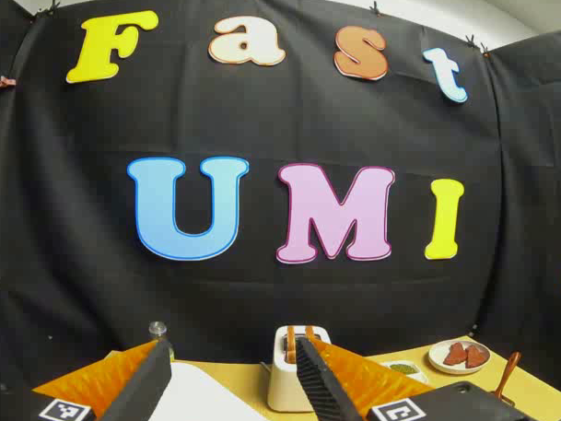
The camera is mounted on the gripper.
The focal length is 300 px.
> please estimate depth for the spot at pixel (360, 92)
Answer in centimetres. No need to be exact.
86cm.
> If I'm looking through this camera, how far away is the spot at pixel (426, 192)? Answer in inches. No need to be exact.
35in.
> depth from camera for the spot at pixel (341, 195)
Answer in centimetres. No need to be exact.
83cm.
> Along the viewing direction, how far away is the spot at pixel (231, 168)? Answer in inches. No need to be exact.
31in.
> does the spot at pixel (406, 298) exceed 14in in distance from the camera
Yes.
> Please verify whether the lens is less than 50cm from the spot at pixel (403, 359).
No.
